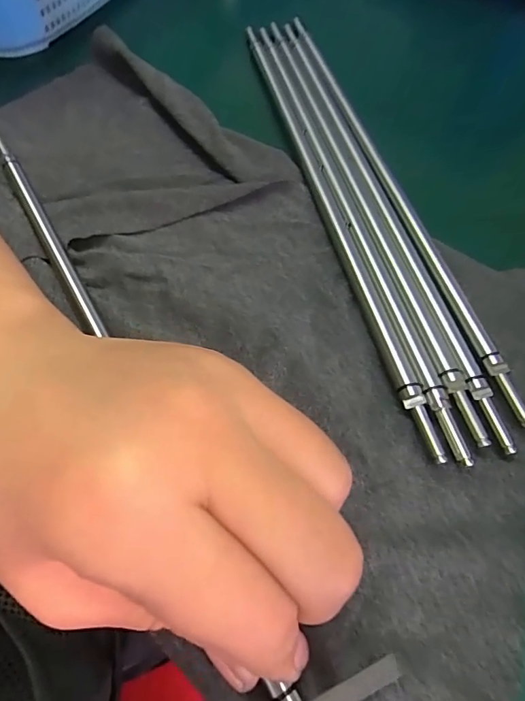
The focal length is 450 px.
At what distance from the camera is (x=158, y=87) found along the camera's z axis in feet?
0.74

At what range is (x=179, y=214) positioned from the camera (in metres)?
0.20

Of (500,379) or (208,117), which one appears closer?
(500,379)

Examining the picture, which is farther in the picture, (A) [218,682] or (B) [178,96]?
(B) [178,96]

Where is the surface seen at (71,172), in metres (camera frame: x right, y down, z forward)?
(-0.093, -0.087, 0.219)

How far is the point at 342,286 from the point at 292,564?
119 millimetres

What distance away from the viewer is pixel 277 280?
18.5 centimetres

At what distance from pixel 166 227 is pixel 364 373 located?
0.11 m

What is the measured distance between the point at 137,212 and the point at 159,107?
69 millimetres

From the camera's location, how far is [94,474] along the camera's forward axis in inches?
3.19

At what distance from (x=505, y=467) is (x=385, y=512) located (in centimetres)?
4.3

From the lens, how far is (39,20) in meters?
0.25

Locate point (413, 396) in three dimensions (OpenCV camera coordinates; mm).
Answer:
(51, 15, 152)

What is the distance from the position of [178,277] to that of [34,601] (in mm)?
115

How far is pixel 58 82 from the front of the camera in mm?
256

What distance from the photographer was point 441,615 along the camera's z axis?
0.417ft

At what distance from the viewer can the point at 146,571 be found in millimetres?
79

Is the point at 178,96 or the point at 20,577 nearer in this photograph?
the point at 20,577

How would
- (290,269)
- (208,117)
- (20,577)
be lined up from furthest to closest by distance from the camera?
(208,117)
(290,269)
(20,577)

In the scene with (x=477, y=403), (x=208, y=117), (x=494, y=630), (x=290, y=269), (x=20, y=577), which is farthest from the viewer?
(x=208, y=117)

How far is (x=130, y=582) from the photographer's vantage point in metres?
0.08

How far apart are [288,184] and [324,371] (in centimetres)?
9.4

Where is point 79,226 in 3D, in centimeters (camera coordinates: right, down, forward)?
(-7.9, -5.3, 19.4)
